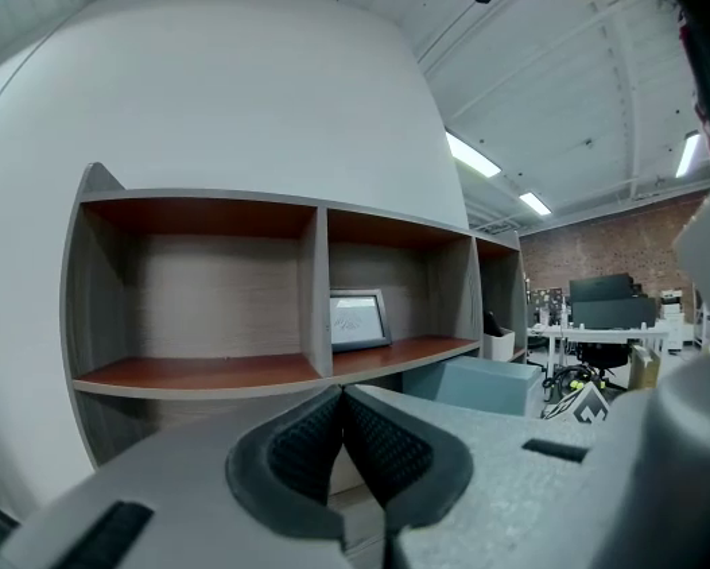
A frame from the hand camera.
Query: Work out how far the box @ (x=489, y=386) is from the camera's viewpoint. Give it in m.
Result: 0.242 meters
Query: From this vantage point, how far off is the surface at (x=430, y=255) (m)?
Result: 0.460 meters
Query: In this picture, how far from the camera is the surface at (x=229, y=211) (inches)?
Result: 8.4 inches
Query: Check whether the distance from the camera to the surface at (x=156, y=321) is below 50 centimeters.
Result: yes
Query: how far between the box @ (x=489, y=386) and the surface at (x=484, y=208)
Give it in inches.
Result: 169.7 inches
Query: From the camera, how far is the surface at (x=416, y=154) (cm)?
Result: 53.8 centimeters
